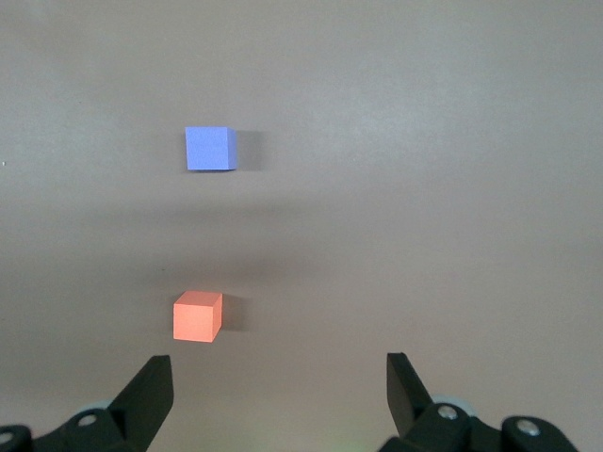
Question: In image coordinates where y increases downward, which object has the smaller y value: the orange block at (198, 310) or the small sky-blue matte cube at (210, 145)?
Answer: the small sky-blue matte cube

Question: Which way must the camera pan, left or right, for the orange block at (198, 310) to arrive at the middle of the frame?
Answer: left

